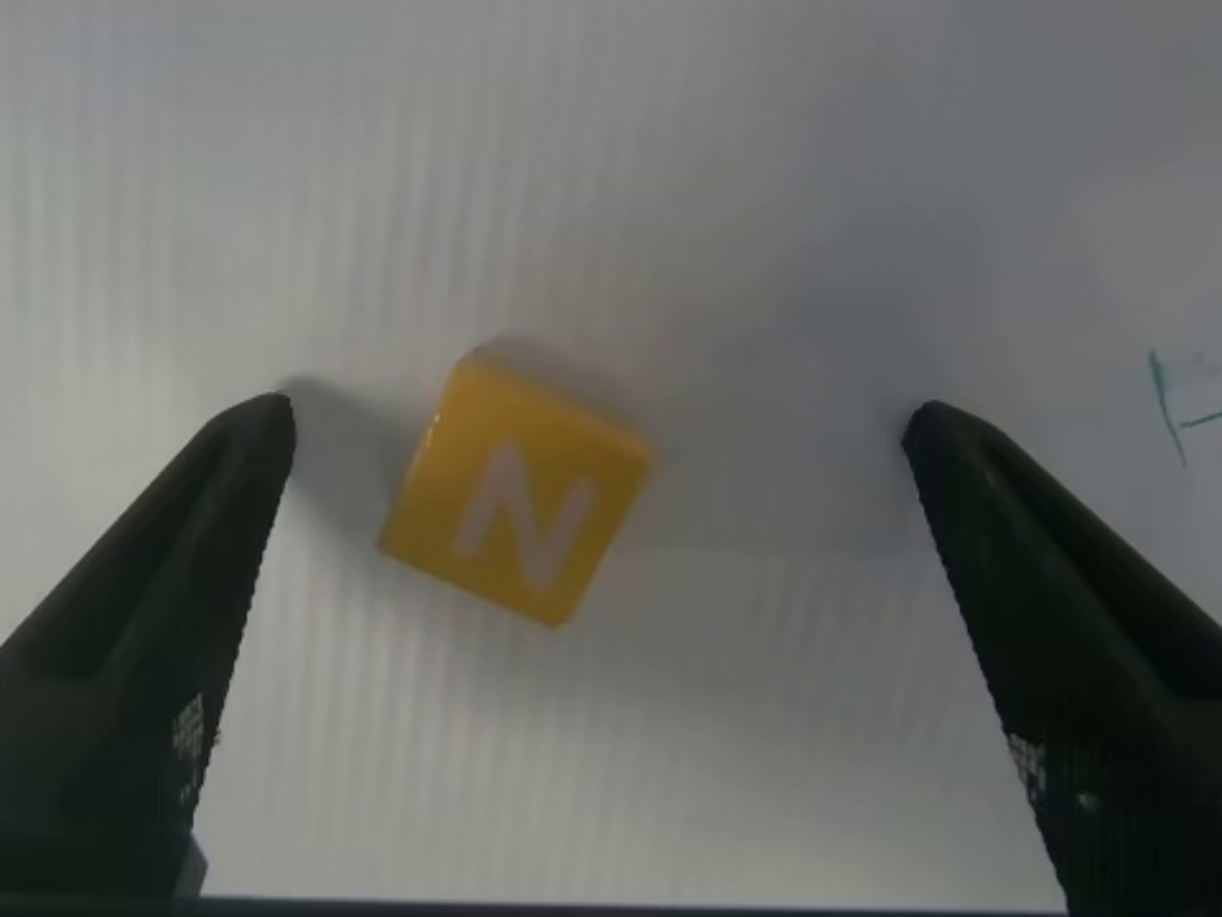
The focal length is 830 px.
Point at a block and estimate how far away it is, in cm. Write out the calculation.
Location: (528, 472)
Edge pixels: (419, 449), (610, 540)
Size in pixels = √((610 - 419)² + (540 - 449)²) = 212 px
Actual size ≈ 2.9 cm
Depth = focal length × actual size / size in pixels = 830 × 2.9 / 212 = 11.4 cm
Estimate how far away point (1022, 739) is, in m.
0.095
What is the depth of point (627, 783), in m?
0.140
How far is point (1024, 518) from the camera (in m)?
0.096
